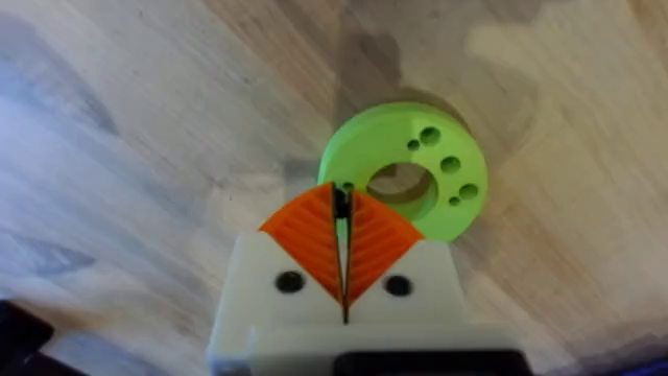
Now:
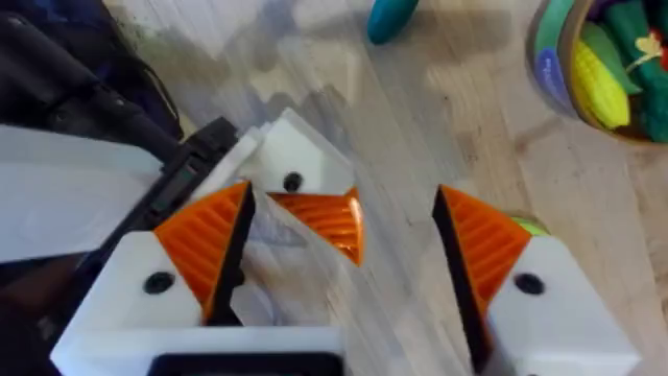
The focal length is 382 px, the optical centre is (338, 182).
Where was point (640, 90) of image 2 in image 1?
out of view
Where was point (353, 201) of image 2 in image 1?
moved
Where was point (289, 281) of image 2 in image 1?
[108, 316]
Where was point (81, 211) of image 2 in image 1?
out of view
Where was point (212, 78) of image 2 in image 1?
out of view
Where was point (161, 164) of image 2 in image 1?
out of view
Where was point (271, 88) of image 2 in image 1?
out of view
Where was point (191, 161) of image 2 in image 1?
moved
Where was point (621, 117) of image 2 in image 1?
out of view
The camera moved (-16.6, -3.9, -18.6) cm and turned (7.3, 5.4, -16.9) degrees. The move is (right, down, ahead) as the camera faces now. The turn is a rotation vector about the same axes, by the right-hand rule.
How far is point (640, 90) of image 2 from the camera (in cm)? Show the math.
Same point in image 1: out of view, so can't triangulate
Estimated depth ≈ 23.9 cm
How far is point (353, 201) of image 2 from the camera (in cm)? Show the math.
Same point in image 1: it moved, so can't triangulate
Estimated depth ≈ 21.1 cm
